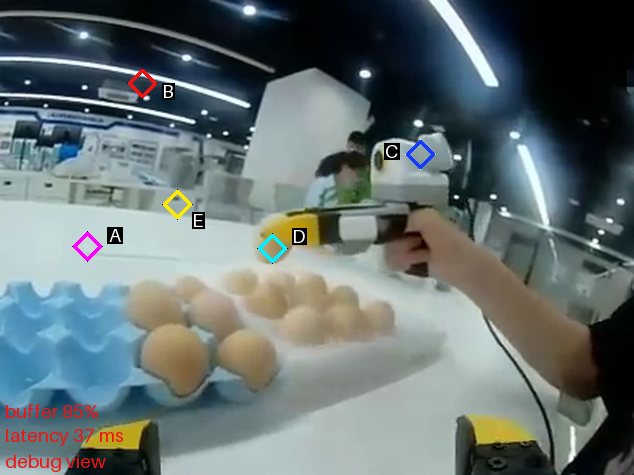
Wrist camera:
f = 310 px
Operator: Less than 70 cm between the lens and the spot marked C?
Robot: Yep
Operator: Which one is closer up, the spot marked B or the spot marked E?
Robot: The spot marked E
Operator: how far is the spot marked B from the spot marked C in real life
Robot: 585.0 cm
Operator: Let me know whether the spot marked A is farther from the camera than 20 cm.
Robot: Yep
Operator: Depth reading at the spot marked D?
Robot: 27.6 cm
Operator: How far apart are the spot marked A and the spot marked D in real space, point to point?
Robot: 36.9 cm
